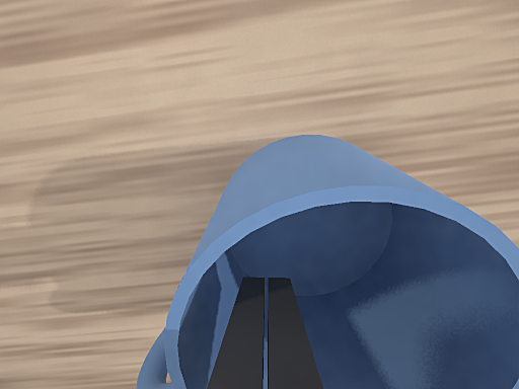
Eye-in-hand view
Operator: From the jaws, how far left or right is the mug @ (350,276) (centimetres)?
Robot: right by 4.0 centimeters
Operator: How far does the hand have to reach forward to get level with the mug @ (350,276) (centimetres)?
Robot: 4.7 centimeters
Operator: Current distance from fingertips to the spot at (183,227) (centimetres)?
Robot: 6.5 centimeters
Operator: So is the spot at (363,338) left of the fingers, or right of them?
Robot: right
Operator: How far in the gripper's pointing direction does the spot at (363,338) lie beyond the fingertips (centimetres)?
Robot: 1.5 centimeters
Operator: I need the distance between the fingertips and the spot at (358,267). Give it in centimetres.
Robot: 6.7 centimeters
